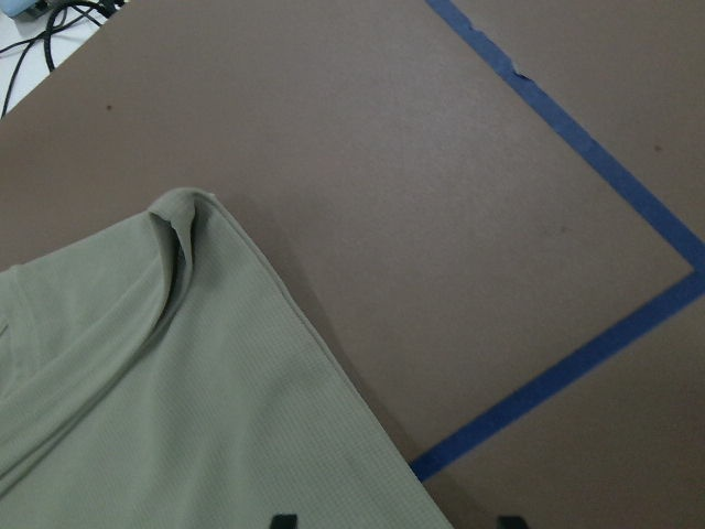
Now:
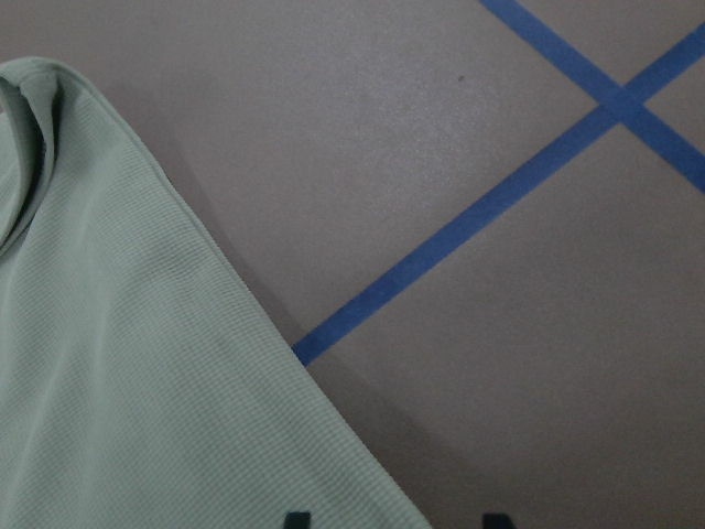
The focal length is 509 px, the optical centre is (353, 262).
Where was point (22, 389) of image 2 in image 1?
[165, 477]
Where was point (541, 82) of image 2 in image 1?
[638, 241]
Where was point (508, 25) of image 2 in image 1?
[607, 182]
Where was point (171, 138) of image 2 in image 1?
[290, 253]
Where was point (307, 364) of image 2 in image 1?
[425, 482]
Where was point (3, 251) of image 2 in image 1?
[141, 347]
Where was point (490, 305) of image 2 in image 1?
[592, 447]
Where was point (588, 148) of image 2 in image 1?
[682, 310]
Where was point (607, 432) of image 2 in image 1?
out of view
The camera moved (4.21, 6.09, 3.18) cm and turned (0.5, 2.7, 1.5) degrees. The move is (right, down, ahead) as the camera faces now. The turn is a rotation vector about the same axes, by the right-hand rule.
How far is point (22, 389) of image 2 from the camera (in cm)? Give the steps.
Match in image 1: (165, 477)
Lens distortion: small
Corrected for the turn = (165, 477) rotated by (-0.5, -2.7, -1.5) degrees = (142, 492)
Parallax in x = 142 - 22 = 120 px
Pixels from centre = 142 - 353 = -211 px
Depth = (focal length * move right - pixels from centre * move ahead) / parallax = (509 * 4.21 - (-211) * 3.18) / 120 = (2142.89 - (-670.98)) / 120 = 2813.87 / 120 = 23.4 cm
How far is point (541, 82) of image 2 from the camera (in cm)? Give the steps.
Match in image 1: (638, 241)
Lens distortion: small
Corrected for the turn = (638, 241) rotated by (-0.5, -2.7, -1.5) degrees = (607, 239)
Parallax in y = 239 - 82 = 157 px
Pixels from centre = 239 - 262 = -23 px
Depth = (focal length * move down - pixels from centre * move ahead) / parallax = (509 * 6.09 - (-23) * 3.18) / 157 = (3099.81 - (-73.14)) / 157 = 3172.95 / 157 = 20.2 cm
